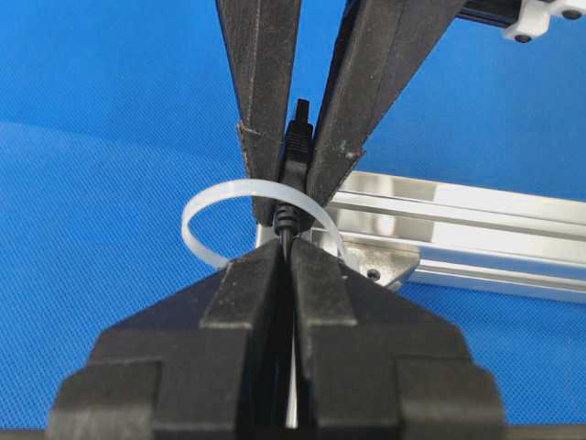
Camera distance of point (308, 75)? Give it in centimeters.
Approx. 29 cm.
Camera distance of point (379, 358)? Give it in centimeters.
Approx. 8 cm.
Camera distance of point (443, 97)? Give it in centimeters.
Approx. 29 cm.
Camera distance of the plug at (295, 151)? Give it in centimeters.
Approx. 15 cm.
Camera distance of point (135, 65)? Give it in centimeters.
Approx. 28 cm.
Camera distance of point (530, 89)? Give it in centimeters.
Approx. 30 cm.
